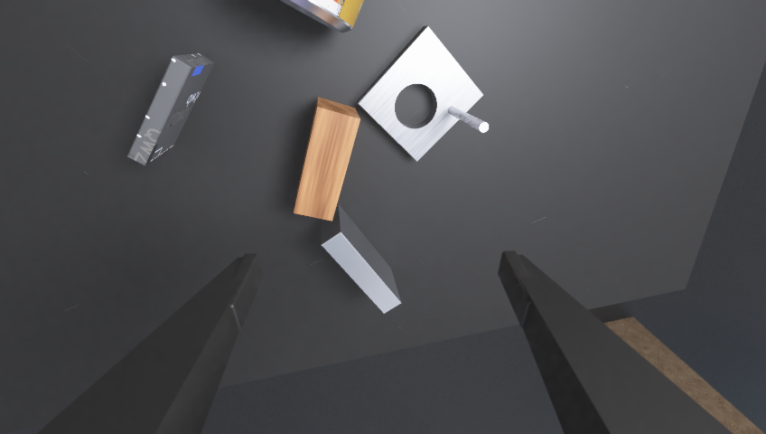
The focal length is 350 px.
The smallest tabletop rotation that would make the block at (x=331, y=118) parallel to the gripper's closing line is 72 deg.
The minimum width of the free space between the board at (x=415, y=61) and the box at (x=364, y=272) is 7.2 cm.
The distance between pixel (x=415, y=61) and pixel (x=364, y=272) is 16.0 cm.
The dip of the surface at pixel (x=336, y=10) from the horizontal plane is 42 deg.
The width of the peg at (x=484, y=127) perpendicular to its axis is 0.6 cm.
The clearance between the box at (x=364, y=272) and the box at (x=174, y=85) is 12.1 cm.
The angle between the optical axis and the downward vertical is 28 deg.
